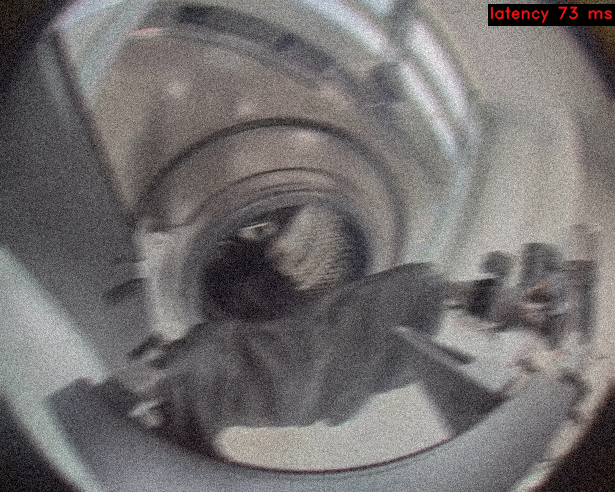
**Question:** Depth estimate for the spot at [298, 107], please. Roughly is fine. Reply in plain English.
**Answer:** Roughly 129mm from the viewpoint.

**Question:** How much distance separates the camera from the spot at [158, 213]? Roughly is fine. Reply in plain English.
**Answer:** Roughly 122mm.

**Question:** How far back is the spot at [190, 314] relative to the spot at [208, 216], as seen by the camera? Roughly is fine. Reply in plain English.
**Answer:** The spot at [190, 314] is 26mm farther back.

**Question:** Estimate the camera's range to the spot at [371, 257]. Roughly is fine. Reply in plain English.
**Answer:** Roughly 275mm.

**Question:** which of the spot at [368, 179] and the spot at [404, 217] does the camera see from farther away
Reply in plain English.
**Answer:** It would be the spot at [404, 217].

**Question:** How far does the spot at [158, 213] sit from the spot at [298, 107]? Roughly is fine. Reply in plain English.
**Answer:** Looks like 165mm.

